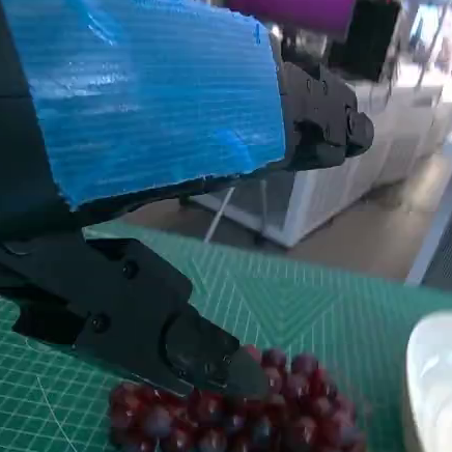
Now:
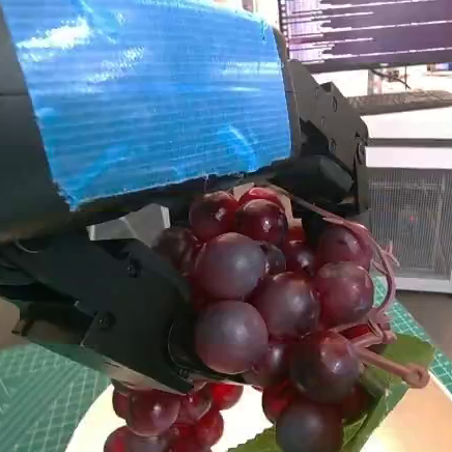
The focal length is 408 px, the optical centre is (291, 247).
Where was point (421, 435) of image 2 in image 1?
out of view
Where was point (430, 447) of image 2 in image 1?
out of view
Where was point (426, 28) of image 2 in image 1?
out of view
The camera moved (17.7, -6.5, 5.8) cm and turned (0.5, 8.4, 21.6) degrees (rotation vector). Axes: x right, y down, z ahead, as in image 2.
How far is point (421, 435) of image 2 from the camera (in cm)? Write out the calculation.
Same point in image 1: out of view, so can't triangulate
Estimated depth ≈ 27.1 cm
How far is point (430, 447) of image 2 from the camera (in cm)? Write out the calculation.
Same point in image 1: out of view, so can't triangulate
Estimated depth ≈ 26.2 cm
